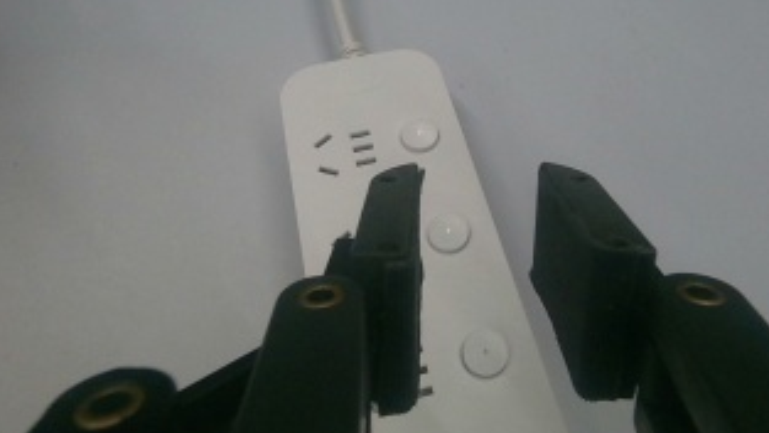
To stop the button near 485,348 from being pushed sideways into the power strip, which side of the button near 485,348 should a stopper go on, right or left, as the camera sees it?
left
If a strip of tape covers one side edge of the picture far enough to hide the button near 485,348 but not the power strip, which edge is it on: right or left?
right
